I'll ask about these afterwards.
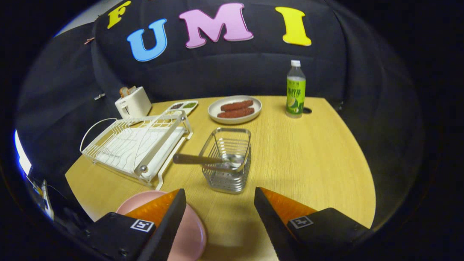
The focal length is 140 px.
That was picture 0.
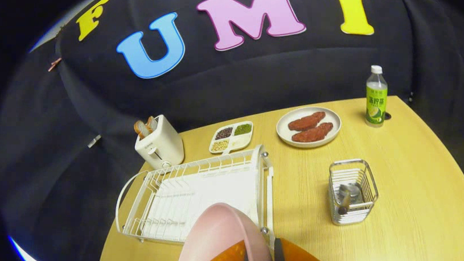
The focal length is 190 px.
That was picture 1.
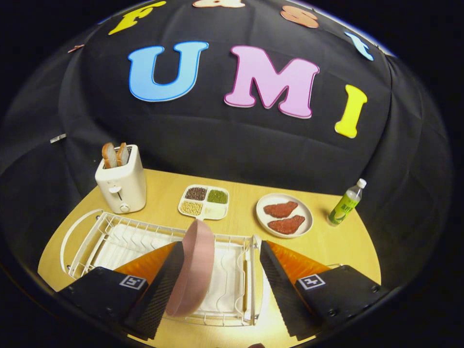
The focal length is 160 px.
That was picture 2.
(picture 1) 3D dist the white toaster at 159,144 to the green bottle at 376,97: 67.8cm
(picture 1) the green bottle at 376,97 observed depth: 39.7cm
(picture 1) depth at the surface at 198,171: 57.6cm
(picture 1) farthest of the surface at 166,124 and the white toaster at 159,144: The surface at 166,124
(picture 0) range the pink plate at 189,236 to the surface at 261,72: 76.3cm
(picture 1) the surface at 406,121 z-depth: 42.2cm
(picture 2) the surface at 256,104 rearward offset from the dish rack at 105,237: 20.7cm
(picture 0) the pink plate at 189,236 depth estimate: 16.4cm
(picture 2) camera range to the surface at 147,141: 58.1cm
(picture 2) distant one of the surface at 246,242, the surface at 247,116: The surface at 247,116
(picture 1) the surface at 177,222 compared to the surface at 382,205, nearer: The surface at 382,205
